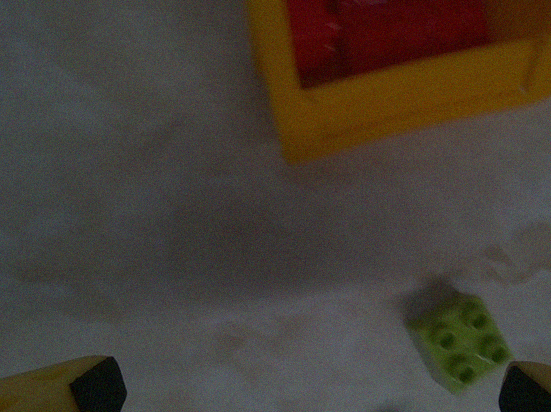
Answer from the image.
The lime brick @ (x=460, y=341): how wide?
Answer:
I'd estimate 1.3 inches.
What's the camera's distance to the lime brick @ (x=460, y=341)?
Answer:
Around 6.4 inches.
